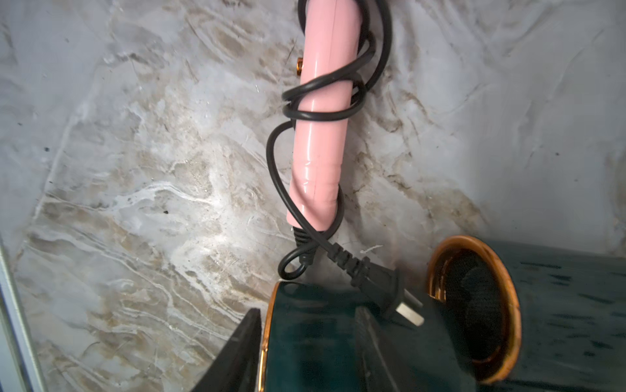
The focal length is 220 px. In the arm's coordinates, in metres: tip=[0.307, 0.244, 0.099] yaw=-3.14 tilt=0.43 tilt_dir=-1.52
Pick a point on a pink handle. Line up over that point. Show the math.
Pink handle: at (333, 17)
Spot straight below the gripper: (312, 262)
Error right in the picture ≈ 0.012 m
Error up in the picture ≈ 0.148 m
Picture right, in the arm's axes = (cos(yaw), sin(yaw)) = (cos(-3.14), sin(-3.14)) = (-1.000, -0.002)
Picture up, in the arm's axes = (-sin(yaw), cos(yaw)) = (0.002, -1.000)
Move = error right · picture right + error up · picture up = 0.012 · (-1.000, -0.002) + 0.148 · (0.002, -1.000) = (-0.012, -0.148) m
Target = tip + move = (0.307, 0.244) + (-0.012, -0.148) = (0.295, 0.096) m
Length of the move = √((-0.012)² + (-0.148)²) = 0.148 m
Lined up before the move (within 0.02 m)? 0.148 ≥ 0.02, so no
